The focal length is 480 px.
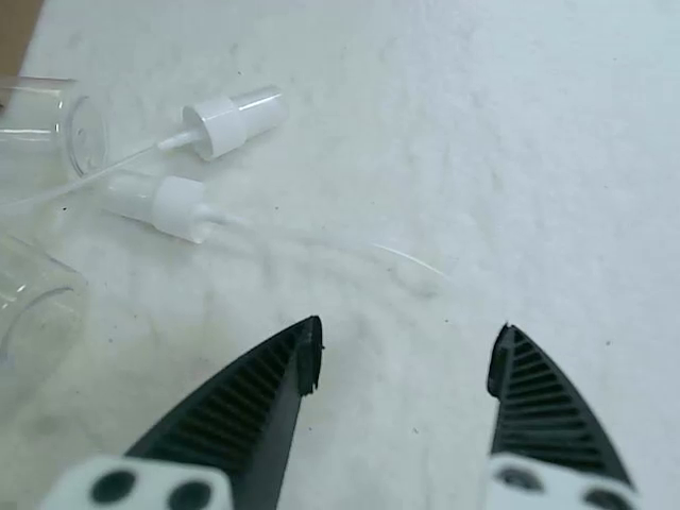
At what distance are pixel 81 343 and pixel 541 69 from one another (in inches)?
9.56

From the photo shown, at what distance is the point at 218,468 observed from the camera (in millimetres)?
78

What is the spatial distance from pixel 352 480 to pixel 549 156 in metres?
0.16

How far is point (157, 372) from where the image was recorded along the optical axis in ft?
0.53

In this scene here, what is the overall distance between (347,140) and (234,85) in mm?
60

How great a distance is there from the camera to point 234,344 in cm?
16.7

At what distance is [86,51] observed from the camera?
0.728 ft

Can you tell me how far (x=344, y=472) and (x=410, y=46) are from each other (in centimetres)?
20.3

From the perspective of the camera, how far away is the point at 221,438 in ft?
0.28

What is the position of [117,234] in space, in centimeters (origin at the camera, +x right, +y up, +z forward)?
(-8.8, 0.8, 18.2)

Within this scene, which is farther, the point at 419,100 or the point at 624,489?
the point at 419,100

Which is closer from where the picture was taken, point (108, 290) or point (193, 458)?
point (193, 458)

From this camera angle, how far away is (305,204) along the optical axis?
7.72 inches

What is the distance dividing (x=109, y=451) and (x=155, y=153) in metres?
0.12

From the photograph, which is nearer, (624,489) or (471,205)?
(624,489)

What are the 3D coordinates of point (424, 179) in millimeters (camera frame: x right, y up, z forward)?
(32, 33, 208)

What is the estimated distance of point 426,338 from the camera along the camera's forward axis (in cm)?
17.5

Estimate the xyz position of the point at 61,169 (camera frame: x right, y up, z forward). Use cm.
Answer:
(-11.6, 3.4, 19.2)

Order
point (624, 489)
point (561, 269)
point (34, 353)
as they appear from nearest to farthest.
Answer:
point (624, 489), point (34, 353), point (561, 269)

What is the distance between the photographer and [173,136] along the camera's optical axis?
0.19 meters

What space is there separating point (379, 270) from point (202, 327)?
69 millimetres

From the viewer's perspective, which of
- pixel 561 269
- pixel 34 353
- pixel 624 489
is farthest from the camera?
pixel 561 269

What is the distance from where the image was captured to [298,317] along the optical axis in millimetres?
173
